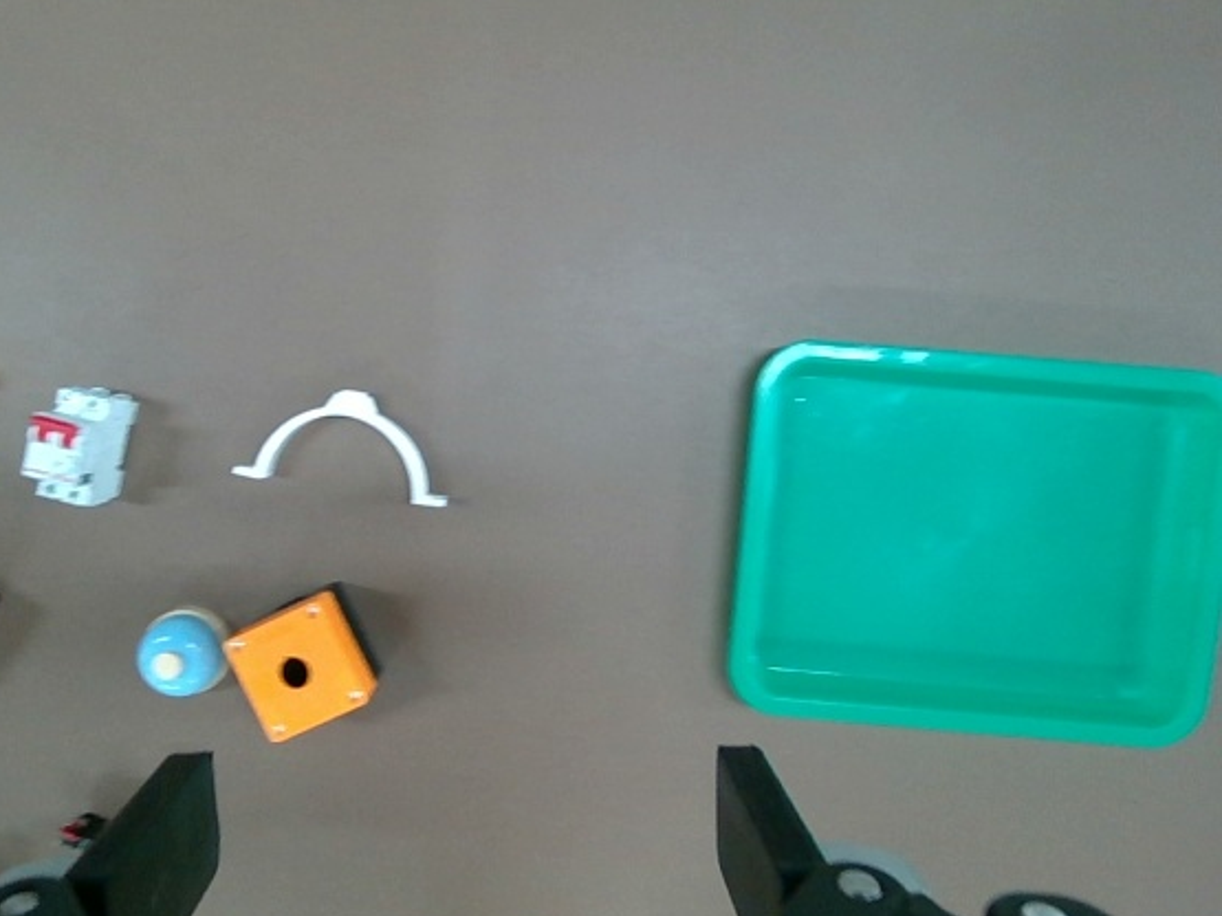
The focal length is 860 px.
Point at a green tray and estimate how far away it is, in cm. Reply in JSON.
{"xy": [980, 551], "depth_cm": 61.1}
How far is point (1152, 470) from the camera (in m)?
0.600
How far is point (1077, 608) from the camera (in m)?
0.611
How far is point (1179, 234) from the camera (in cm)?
58.9
